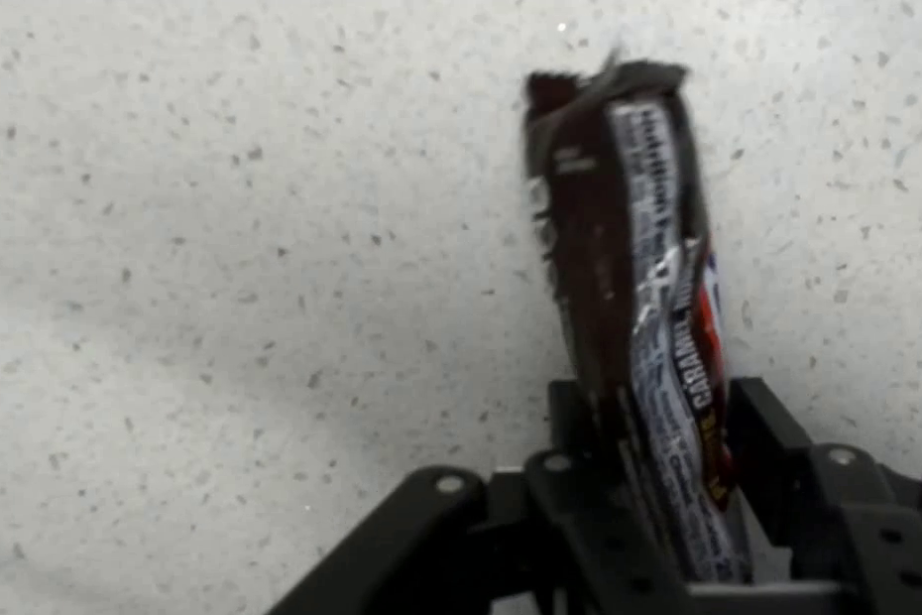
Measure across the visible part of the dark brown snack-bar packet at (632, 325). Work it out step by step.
Real span ≈ 3.1 cm
Opposite edges: (565, 336), (718, 313)
Span in the image = √((718 - 565)² + (336 - 313)²) = 155 px
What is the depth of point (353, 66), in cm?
15.2
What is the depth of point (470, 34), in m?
0.151
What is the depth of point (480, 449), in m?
0.178
